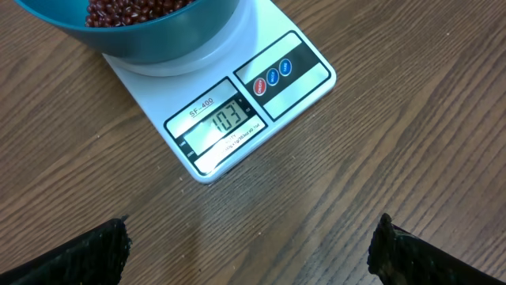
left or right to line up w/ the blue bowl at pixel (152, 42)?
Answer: left
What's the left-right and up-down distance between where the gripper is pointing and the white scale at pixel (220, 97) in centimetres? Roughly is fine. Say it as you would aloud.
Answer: left by three centimetres, up by one centimetre
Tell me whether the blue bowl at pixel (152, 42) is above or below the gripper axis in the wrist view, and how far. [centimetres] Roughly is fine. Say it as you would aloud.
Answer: up by six centimetres
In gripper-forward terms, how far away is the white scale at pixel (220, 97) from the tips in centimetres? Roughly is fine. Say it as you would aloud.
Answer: fourteen centimetres
